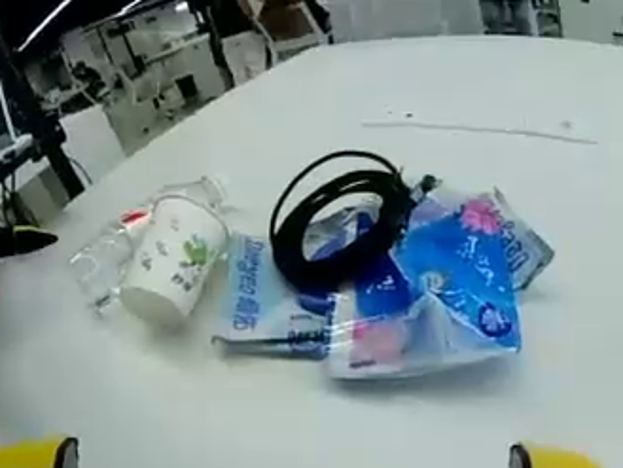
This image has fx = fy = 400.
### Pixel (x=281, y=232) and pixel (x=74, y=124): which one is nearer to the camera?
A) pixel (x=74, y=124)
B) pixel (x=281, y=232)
B

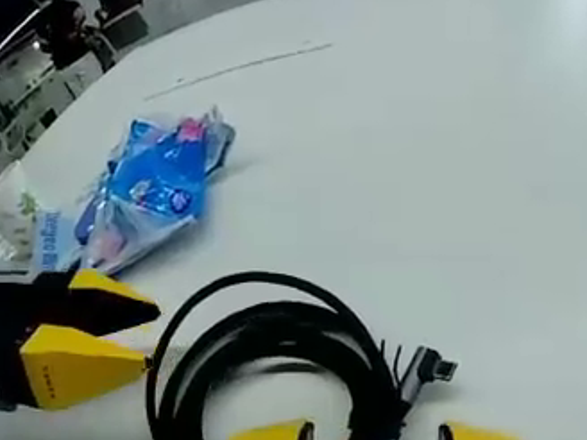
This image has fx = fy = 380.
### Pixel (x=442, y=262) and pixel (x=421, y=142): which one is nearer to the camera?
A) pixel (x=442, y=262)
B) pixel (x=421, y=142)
A

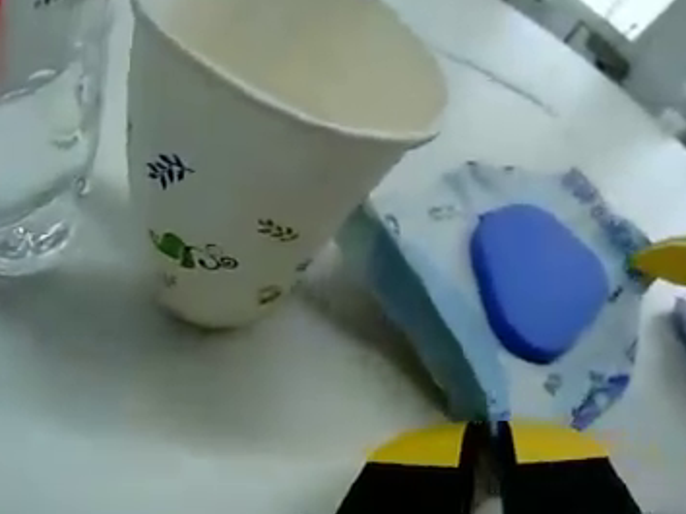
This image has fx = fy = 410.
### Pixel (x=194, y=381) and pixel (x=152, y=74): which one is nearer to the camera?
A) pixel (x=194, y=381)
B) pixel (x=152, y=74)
B

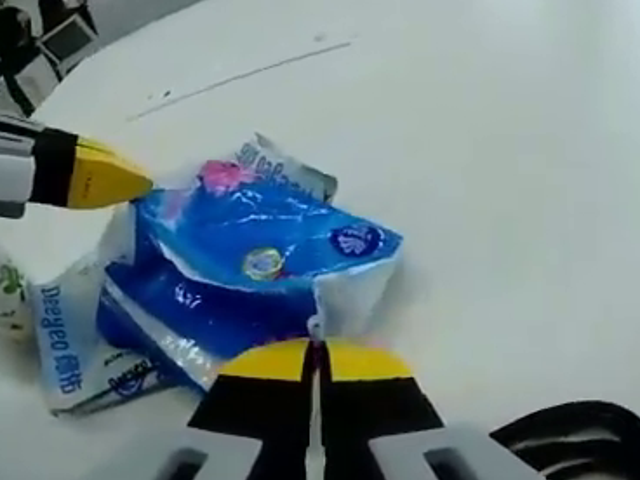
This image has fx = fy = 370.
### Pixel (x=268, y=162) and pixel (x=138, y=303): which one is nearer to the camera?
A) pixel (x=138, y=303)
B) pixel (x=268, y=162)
A

